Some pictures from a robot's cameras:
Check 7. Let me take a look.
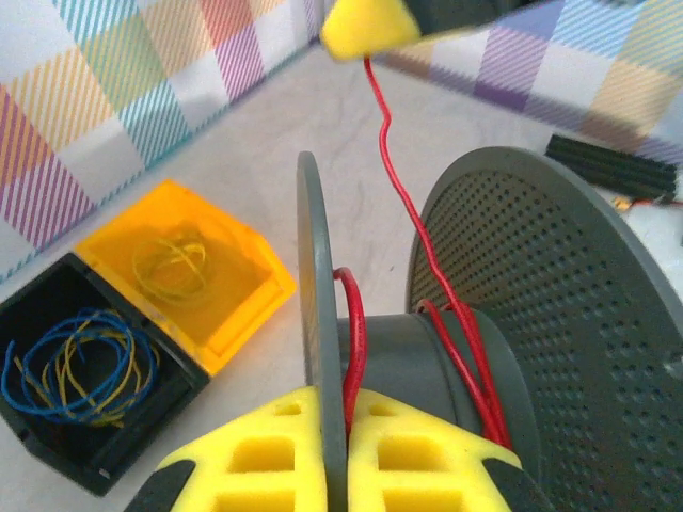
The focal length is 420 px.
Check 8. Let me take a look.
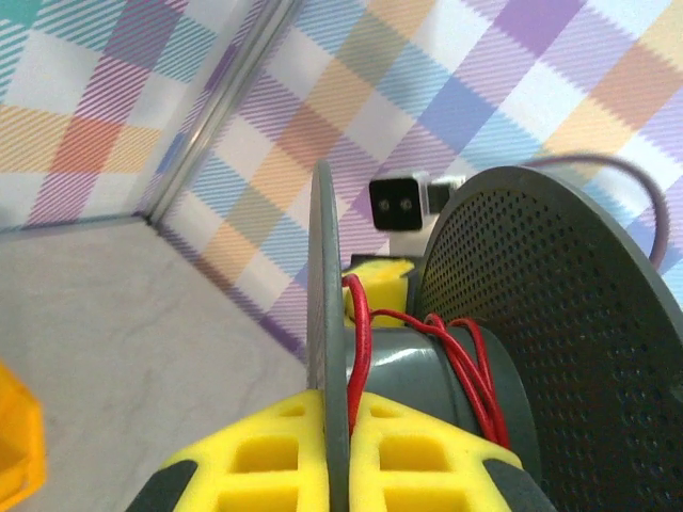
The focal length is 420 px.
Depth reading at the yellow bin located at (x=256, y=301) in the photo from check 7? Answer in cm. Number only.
40.7

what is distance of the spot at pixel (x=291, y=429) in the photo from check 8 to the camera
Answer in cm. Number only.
7.3

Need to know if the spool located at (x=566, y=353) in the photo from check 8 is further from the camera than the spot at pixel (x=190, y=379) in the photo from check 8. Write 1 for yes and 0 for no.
0

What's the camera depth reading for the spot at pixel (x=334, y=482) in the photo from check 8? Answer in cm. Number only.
6.2

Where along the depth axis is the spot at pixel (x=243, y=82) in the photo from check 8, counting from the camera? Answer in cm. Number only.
72.2

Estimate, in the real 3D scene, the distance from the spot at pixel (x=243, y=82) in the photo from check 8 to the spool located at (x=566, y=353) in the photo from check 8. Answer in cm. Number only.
72.6

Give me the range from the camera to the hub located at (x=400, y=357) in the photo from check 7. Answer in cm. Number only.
13.8

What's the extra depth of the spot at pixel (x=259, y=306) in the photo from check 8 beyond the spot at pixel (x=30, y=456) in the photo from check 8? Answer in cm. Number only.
50.4

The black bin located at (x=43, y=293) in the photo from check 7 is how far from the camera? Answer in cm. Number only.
38.8

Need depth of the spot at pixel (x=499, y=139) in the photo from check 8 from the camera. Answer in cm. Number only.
65.3

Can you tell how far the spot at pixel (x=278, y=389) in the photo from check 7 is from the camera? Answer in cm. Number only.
39.7

